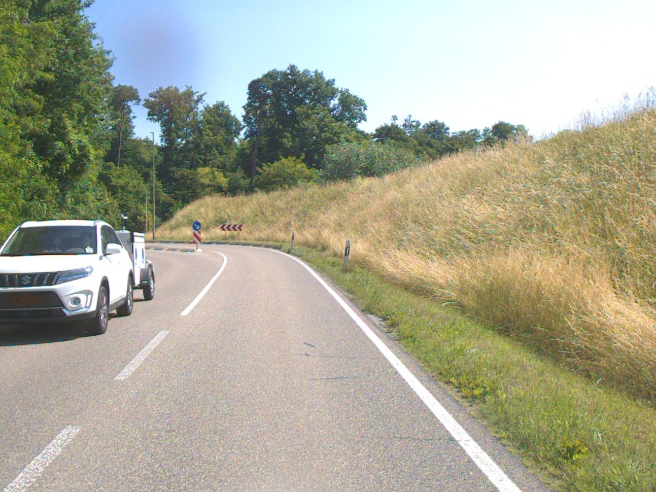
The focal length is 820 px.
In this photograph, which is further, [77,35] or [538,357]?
[77,35]

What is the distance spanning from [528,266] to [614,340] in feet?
12.1

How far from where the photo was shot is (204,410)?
6772 mm

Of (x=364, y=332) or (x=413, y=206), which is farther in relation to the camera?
(x=413, y=206)

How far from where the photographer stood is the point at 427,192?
33579mm

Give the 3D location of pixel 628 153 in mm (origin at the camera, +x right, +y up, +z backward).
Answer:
(6880, 2017, -18917)

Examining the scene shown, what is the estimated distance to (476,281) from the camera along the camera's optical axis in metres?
15.0

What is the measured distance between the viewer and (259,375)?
27.2ft

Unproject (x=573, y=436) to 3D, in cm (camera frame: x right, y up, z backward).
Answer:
(165, -122, -561)

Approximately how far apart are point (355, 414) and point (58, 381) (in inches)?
128

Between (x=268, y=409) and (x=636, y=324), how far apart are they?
3.90 m

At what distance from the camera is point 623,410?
20.9ft

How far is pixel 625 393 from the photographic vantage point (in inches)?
288

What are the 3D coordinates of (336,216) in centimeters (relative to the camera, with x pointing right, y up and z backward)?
(53, 174, -5047)

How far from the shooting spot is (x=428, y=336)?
10.1 metres

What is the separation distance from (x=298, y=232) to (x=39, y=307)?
146 feet

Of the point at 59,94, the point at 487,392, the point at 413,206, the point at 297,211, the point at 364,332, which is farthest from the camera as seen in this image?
the point at 297,211

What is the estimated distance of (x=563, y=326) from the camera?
10.6 meters

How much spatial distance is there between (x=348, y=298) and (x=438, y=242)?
6.15 metres

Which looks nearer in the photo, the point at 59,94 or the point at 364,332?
the point at 364,332

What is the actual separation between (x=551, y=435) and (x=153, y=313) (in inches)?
392

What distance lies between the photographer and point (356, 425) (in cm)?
619

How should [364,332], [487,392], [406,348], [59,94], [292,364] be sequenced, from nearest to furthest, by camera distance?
1. [487,392]
2. [292,364]
3. [406,348]
4. [364,332]
5. [59,94]
